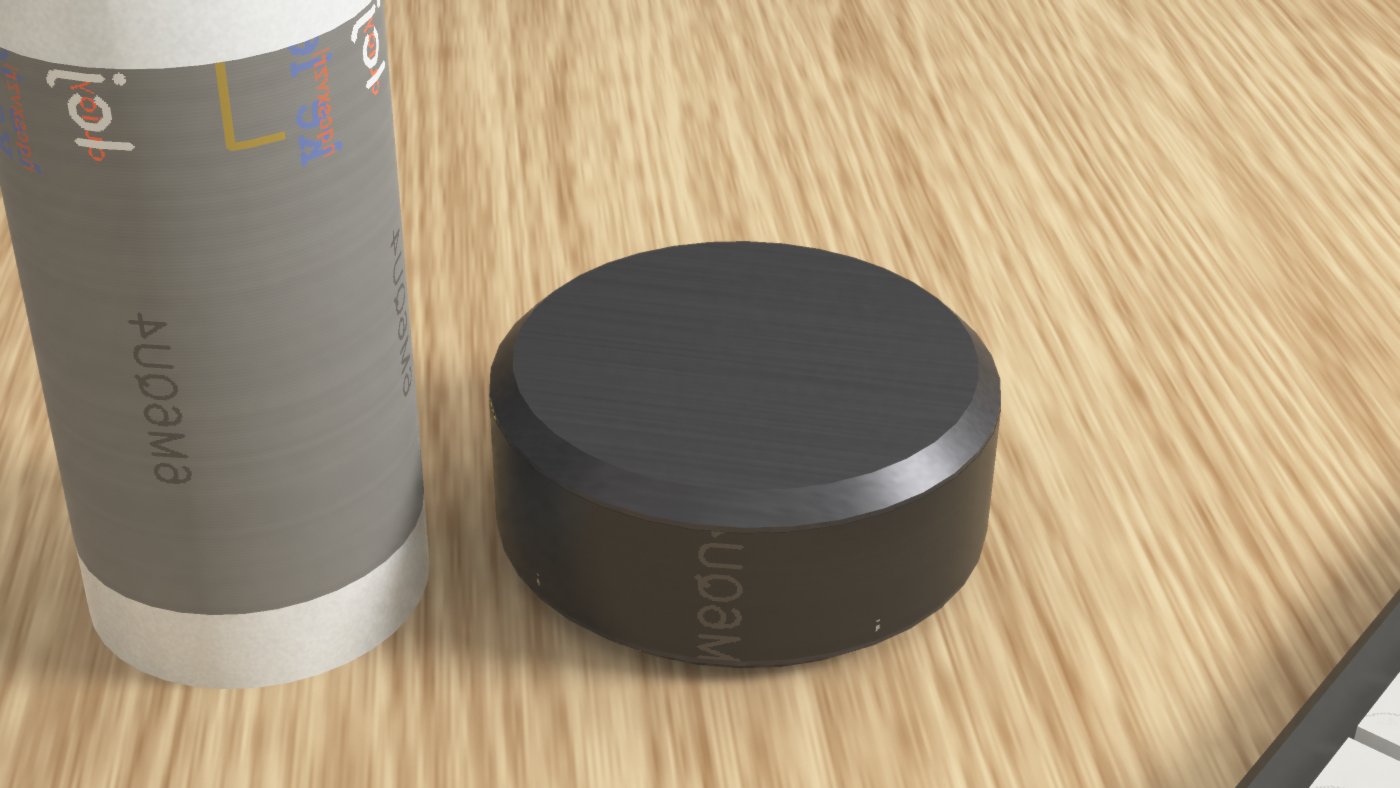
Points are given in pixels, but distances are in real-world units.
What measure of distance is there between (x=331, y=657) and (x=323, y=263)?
6.9 centimetres

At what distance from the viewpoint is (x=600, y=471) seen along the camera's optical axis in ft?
0.974

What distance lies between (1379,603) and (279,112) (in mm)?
196

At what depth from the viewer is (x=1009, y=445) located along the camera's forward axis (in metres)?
0.363

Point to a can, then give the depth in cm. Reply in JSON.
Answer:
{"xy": [743, 452], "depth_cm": 30.0}

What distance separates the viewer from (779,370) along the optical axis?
1.047 feet

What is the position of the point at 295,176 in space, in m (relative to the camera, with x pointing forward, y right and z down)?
(0.264, -0.055, -0.029)

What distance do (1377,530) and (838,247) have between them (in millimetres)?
134

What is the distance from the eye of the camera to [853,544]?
0.971ft

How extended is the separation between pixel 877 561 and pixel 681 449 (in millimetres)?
35

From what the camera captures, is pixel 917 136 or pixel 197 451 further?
pixel 917 136

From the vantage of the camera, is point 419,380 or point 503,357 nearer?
point 503,357

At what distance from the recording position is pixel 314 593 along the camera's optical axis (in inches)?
11.81

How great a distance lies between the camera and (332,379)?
28.4 cm

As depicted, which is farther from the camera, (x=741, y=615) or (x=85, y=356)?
(x=741, y=615)

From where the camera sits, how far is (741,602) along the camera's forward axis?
29.8cm

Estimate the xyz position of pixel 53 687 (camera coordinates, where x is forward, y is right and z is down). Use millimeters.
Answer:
(305, -101, 46)

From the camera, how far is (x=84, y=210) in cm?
26.1
